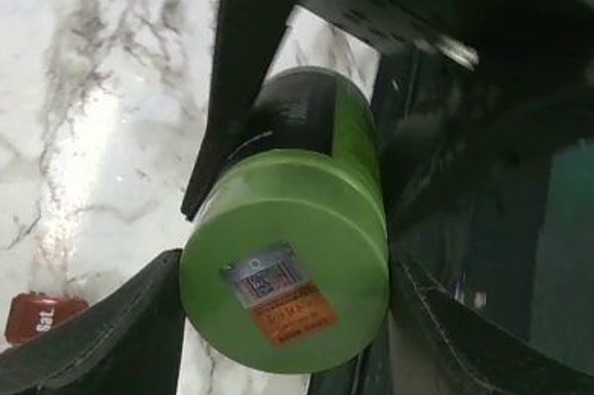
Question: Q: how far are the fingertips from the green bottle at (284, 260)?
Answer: ~1.8 cm

